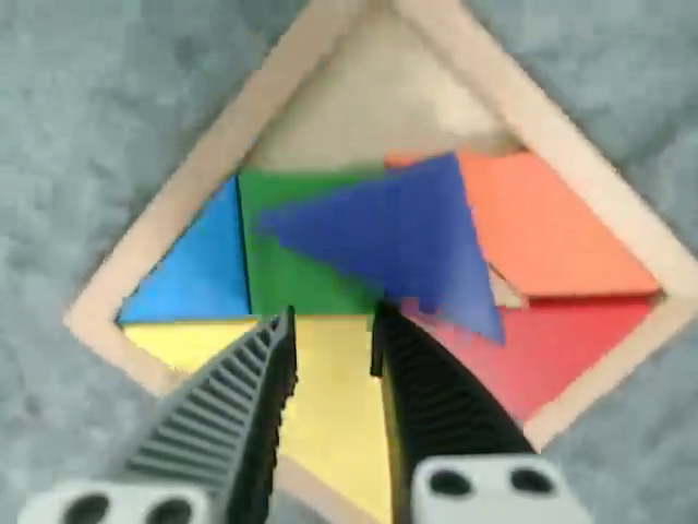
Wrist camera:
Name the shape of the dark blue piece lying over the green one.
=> a triangle
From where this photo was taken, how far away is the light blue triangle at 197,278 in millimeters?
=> 124
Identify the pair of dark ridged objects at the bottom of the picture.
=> They are the black fingers of a gripper.
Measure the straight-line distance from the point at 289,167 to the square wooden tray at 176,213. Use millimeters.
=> 30
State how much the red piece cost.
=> I can't tell the price of the red piece from the photo.
